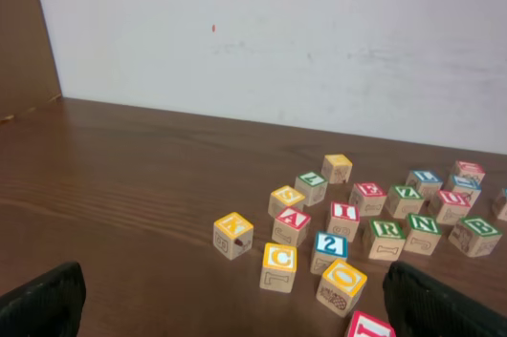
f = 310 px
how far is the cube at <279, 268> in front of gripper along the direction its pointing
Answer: The cube at <279, 268>: 13.3cm.
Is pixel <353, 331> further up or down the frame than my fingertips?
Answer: In the frame, pixel <353, 331> appears further down.
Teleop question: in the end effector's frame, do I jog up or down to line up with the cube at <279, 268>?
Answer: The gripper should go down.
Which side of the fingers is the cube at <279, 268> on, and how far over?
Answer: Probably 4.2cm to the right.
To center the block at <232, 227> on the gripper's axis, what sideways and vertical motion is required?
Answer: Shift 0.1cm to the right and 11.5cm down.
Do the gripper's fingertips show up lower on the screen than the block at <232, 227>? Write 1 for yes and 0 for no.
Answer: 1.
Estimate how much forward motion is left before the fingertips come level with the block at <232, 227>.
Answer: 18.2cm.
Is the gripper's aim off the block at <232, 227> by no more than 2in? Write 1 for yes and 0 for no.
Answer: 0
